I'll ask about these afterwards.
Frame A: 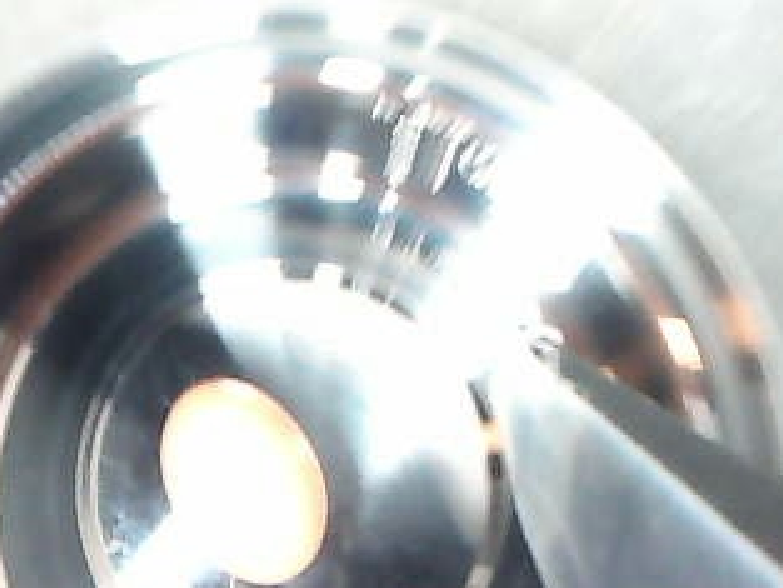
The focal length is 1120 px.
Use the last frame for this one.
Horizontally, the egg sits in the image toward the left.
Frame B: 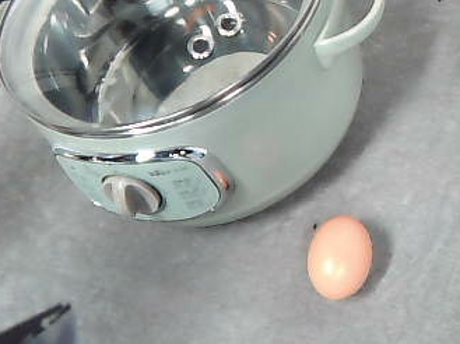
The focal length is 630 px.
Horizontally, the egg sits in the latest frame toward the right.
